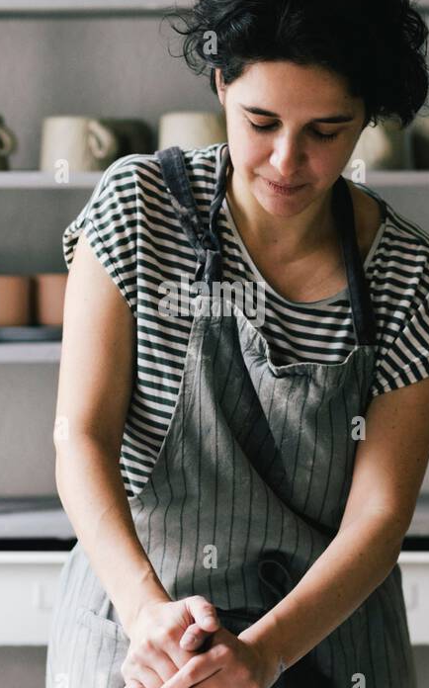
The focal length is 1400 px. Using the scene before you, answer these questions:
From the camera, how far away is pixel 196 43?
4.77 feet

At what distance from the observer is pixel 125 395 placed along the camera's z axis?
1.48 m

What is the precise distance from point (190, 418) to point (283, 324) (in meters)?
0.15

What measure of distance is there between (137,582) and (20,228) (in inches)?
68.8

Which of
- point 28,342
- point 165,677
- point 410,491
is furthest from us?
point 28,342

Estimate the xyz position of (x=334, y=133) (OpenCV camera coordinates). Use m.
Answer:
(0.12, -0.21, 1.38)

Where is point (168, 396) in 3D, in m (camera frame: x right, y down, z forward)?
(-0.05, 0.06, 1.49)

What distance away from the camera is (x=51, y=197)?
9.65 feet

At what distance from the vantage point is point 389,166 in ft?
8.85

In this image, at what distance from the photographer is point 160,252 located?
149 cm

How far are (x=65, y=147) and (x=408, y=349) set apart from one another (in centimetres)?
132

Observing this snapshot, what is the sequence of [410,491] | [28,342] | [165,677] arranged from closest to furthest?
[165,677] → [410,491] → [28,342]

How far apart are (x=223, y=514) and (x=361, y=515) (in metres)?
0.15

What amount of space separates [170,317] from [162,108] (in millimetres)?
1527

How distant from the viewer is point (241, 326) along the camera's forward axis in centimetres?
150

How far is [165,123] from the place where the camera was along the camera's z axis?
8.74 feet

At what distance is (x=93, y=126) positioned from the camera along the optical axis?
2.66 meters

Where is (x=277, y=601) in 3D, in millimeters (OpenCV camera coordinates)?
(67, 275, 1493)

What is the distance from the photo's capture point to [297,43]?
1.33m

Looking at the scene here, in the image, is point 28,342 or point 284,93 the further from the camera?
point 28,342

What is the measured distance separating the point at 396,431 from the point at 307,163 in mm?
310

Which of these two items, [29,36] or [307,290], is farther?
[29,36]
